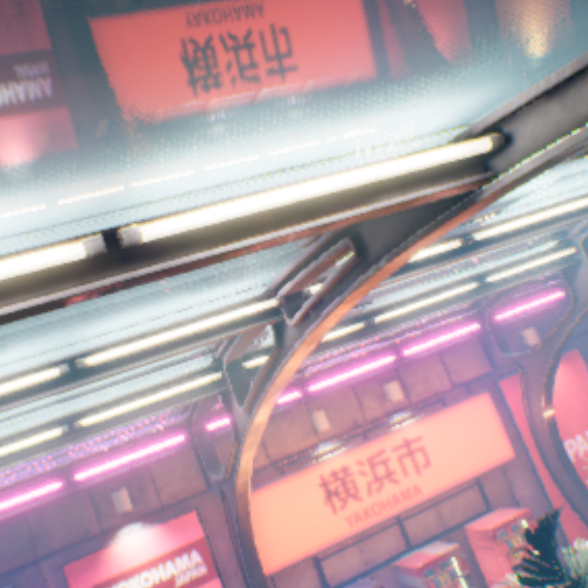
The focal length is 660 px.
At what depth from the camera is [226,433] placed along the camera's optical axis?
13.6 meters

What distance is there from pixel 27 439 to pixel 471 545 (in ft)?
33.7

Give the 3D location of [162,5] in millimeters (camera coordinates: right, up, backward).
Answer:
(-3099, 6713, -15118)

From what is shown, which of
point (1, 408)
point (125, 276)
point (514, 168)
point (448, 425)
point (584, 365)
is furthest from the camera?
point (584, 365)

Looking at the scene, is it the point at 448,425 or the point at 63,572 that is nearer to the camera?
the point at 63,572

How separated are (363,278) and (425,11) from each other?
14.7 metres

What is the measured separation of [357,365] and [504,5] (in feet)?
38.2

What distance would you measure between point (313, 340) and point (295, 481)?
7371 millimetres

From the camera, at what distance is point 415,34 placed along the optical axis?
18.4 metres

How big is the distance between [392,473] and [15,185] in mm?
12709

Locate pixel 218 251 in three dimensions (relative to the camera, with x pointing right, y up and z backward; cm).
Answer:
(-39, 21, -326)

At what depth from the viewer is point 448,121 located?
24.3 m

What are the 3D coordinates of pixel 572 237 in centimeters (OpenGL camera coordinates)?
(505, 106, -1269)

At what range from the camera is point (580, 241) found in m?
12.5

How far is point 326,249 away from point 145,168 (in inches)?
590

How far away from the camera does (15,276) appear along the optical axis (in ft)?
9.68

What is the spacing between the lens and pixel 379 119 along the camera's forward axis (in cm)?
2379

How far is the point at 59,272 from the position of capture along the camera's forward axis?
9.93ft

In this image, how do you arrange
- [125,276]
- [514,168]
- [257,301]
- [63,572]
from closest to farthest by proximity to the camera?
[125,276] < [514,168] < [257,301] < [63,572]

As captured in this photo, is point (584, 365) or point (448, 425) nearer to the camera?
point (448, 425)

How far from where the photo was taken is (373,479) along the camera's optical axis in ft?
46.8

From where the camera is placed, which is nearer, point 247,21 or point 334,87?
point 247,21

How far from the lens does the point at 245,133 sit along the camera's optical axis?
2128cm
